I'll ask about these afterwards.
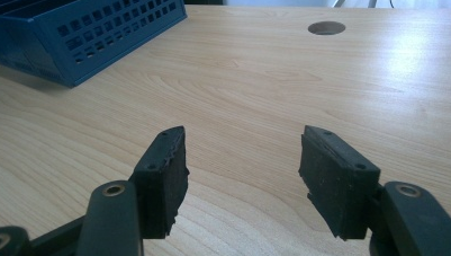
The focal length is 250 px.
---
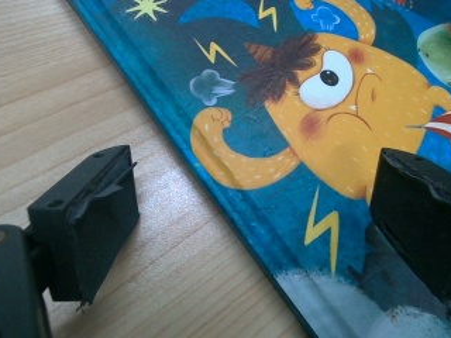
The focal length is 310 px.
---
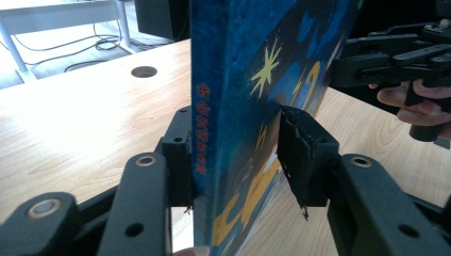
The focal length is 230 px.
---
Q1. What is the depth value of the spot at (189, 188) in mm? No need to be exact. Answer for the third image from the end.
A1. 181

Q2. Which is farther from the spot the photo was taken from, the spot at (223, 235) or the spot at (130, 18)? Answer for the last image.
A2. spot at (130, 18)

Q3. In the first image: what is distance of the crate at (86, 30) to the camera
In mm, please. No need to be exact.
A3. 323

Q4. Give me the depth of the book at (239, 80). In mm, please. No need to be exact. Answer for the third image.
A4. 60

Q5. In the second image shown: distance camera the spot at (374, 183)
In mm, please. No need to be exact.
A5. 96

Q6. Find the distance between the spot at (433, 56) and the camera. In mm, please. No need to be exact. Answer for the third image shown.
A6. 179

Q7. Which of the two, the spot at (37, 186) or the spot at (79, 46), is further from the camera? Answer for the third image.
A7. spot at (79, 46)

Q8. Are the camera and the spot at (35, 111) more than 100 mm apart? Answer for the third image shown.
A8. yes

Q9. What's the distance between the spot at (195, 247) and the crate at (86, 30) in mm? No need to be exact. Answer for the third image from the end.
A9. 316

